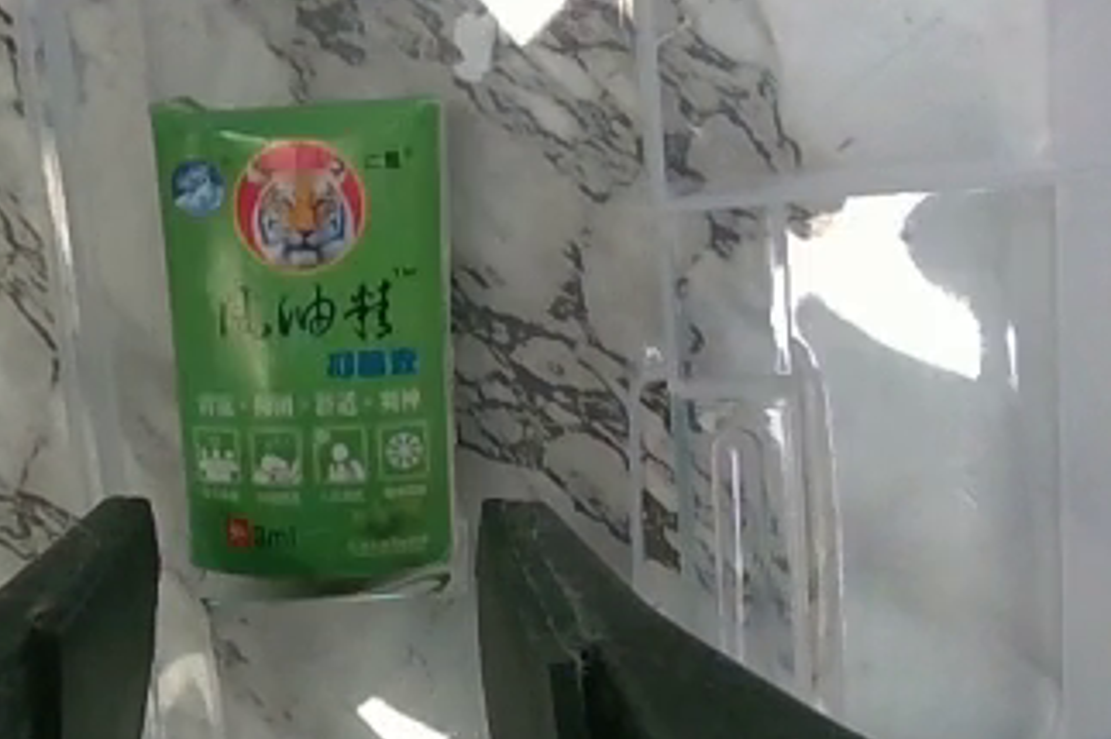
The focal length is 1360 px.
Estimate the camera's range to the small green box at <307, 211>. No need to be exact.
It's 6 inches away.
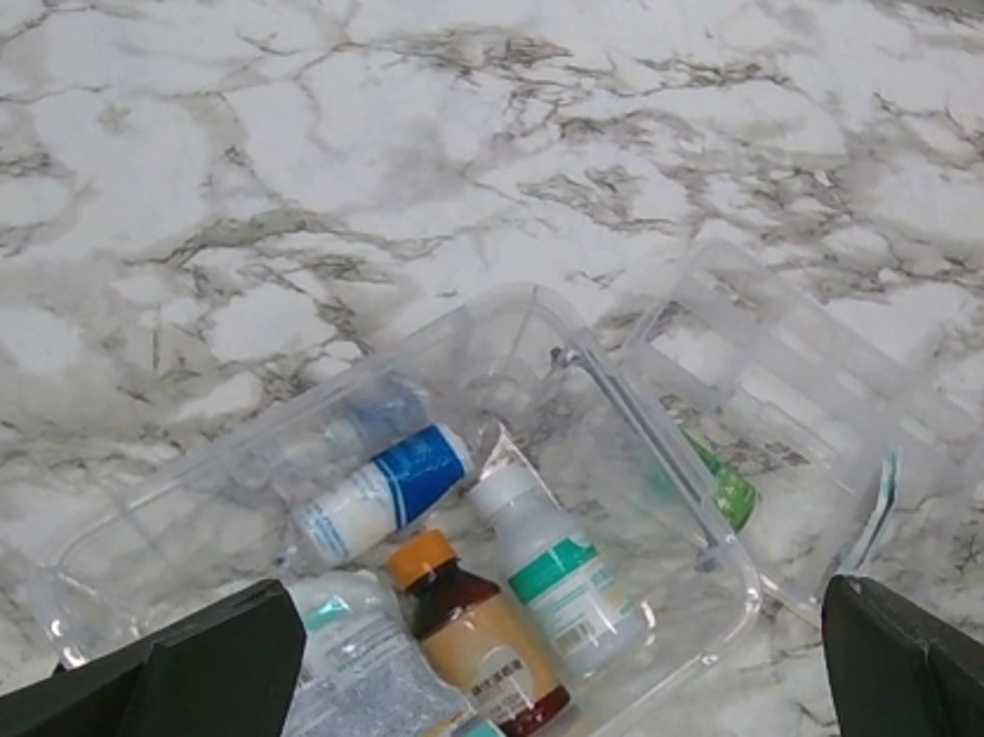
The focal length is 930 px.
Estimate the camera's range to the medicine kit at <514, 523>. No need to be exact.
It's 17 inches away.
